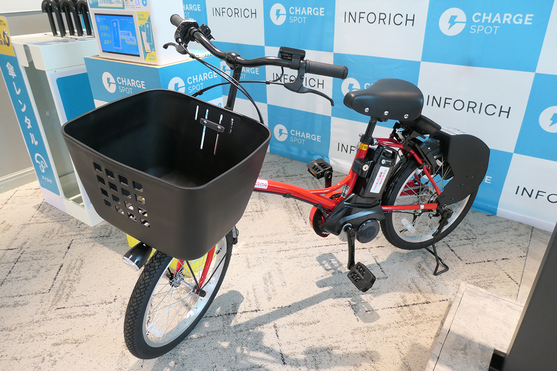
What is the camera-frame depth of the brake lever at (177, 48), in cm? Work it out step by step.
Opposite edges: (163, 44), (187, 52)
True size across the view ≈ 7.9 cm
Apparent size = √((187 − 163)² + (52 − 44)²) = 25 px
Focal length ≈ 370 px
Distance = focal length × true size / apparent size = 370 × 7.9 / 25 = 116.9 cm
